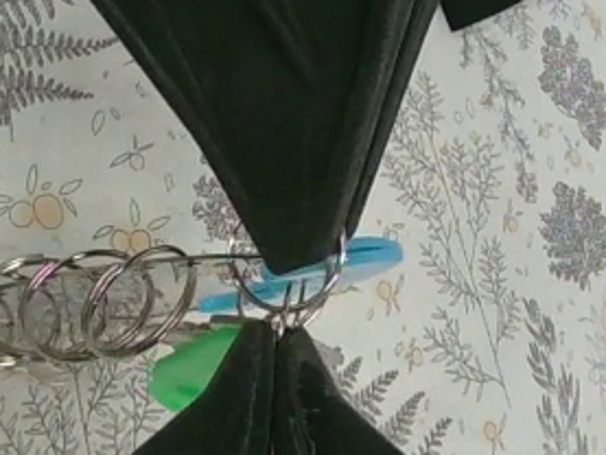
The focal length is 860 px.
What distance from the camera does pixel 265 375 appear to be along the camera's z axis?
11.7cm

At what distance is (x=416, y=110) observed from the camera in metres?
0.42

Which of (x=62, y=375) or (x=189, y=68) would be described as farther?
(x=62, y=375)

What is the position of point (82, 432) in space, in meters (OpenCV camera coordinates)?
(-0.077, 0.071, 0.294)

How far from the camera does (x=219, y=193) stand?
0.34 metres

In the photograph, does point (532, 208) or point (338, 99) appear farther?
point (532, 208)

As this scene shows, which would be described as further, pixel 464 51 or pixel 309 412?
pixel 464 51

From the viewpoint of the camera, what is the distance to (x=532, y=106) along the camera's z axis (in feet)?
1.55

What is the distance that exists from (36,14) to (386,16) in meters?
0.23

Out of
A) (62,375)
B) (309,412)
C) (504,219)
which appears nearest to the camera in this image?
(309,412)

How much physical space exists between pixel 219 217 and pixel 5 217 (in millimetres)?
85

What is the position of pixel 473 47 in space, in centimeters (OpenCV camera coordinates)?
(8.9, -9.5, 45.3)

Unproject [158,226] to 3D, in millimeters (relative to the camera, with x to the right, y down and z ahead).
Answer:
(-55, 0, 327)

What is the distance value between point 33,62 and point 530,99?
0.899ft

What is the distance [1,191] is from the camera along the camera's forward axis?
0.966 ft

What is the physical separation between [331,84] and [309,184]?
0.02m

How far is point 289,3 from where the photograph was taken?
0.13 meters

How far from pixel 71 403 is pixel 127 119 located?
109mm

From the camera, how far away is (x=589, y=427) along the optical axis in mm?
445

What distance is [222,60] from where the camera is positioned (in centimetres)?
13.7

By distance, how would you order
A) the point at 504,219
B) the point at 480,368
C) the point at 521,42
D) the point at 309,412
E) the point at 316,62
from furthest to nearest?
the point at 521,42, the point at 504,219, the point at 480,368, the point at 316,62, the point at 309,412

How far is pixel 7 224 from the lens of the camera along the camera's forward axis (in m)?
0.29

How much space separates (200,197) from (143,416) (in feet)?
0.29
